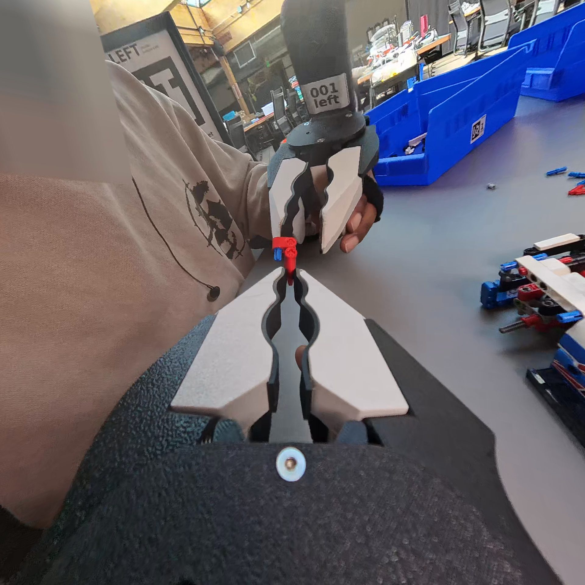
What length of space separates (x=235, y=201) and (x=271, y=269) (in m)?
0.146

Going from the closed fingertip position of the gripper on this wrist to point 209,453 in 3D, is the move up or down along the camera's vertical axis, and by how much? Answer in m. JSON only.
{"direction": "down", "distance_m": 0.048}

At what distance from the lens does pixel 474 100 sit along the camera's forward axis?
36.3 centimetres

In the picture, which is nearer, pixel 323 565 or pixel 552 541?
pixel 323 565

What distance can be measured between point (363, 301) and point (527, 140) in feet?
1.267

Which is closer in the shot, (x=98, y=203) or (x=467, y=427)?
(x=467, y=427)

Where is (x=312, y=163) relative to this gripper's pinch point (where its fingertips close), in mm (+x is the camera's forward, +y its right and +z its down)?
(75, 18, -105)

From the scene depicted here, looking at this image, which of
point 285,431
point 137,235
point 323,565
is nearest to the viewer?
point 323,565

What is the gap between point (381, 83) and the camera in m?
2.111

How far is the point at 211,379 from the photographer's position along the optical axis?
2.80 inches

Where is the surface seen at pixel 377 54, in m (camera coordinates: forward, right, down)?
(3.551, 1.236, -3.436)

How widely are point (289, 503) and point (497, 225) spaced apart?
328 mm

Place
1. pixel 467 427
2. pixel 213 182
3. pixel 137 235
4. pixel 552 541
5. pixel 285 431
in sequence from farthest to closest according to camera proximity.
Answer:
pixel 213 182, pixel 137 235, pixel 285 431, pixel 552 541, pixel 467 427

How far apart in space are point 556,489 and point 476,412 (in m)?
0.041

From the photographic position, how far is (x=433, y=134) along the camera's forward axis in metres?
0.340

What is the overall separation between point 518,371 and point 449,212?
0.743 feet

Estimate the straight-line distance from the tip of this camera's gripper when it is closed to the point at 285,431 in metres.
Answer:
0.125

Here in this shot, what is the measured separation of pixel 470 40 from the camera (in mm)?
3693

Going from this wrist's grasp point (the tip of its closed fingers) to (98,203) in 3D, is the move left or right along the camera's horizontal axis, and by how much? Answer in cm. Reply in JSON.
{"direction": "left", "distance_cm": 17.9}

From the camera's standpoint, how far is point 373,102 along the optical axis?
7.691 feet

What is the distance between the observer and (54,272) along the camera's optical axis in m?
0.196

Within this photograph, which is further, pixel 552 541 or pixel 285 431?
pixel 285 431

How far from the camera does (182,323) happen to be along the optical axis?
0.905 feet

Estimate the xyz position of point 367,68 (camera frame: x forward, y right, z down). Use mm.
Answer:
(2964, 907, -2706)

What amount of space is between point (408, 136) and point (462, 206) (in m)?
0.371

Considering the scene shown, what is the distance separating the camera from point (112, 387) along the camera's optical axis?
0.701 feet

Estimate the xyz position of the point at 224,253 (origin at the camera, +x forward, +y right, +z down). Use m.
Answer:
(0.361, -0.100, -0.057)
